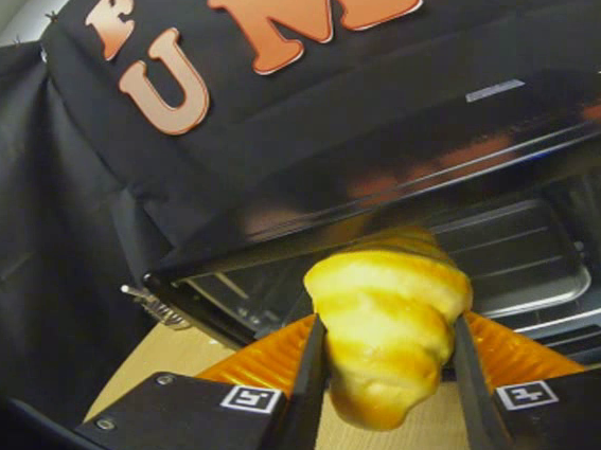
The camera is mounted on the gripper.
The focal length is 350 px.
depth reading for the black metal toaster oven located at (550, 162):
8 cm.
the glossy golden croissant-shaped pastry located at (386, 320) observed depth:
11 cm.
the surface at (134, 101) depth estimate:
82 cm.
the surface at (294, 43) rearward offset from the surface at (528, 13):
20 cm.
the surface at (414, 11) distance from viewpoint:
48 cm.
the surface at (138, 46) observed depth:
72 cm.
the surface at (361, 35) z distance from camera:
54 cm.
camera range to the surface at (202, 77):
71 cm.
